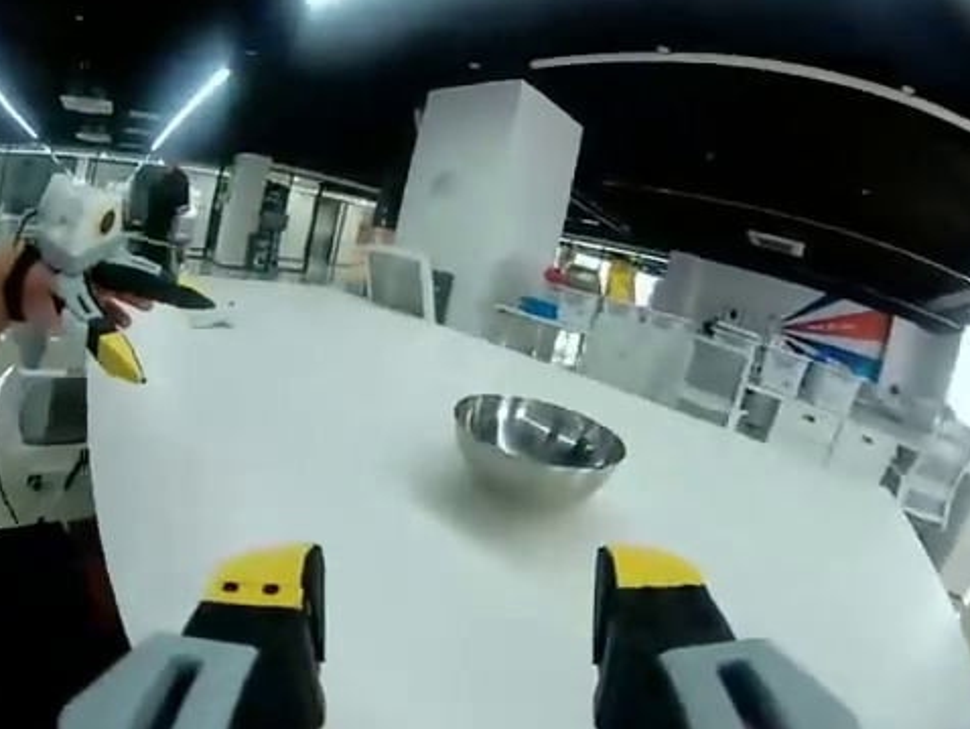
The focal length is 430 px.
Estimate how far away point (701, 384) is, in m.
2.09
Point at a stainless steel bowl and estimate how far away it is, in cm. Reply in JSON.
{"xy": [559, 447], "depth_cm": 51.5}
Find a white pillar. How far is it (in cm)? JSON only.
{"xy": [492, 171], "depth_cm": 311.2}
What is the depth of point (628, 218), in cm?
613.0
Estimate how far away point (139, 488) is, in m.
0.30
